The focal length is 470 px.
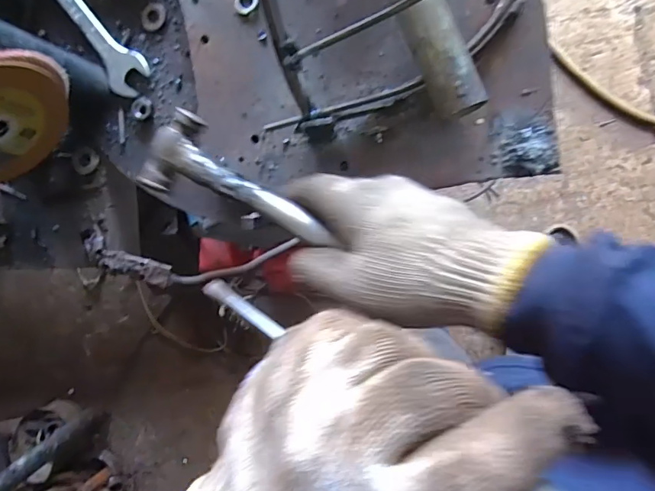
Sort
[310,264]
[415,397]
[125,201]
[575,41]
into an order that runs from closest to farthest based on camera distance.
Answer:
[415,397], [310,264], [125,201], [575,41]

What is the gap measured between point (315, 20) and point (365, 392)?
0.317 meters

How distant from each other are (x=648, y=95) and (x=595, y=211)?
0.944 feet

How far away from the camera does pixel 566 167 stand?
117.0 centimetres

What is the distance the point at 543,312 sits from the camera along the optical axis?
229 mm

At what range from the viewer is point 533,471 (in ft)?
0.481

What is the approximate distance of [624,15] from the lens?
112.7 centimetres

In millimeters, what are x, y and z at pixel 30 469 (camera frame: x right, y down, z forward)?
(-663, 499, 1027)

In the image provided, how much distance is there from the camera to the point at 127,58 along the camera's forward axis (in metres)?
0.420

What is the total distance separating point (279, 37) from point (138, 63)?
0.647ft

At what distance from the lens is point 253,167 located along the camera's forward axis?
0.398 meters

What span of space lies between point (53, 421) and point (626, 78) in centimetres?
167.1

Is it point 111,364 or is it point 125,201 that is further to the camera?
point 111,364

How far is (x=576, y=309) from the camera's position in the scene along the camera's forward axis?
0.723 ft

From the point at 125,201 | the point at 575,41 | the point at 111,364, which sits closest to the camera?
the point at 125,201

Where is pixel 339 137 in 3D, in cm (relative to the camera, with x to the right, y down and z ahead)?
(0.9, -8.8, 38.3)

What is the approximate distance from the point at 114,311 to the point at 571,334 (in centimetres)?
130.1

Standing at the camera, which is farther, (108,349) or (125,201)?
(108,349)

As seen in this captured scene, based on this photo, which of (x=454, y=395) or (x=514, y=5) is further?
(x=514, y=5)

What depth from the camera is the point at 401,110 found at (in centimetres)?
37.1

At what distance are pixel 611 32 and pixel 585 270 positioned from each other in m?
1.171

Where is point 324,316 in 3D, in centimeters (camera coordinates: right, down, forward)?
(-0.2, 3.0, 20.3)

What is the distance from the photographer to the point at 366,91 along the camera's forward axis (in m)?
0.377
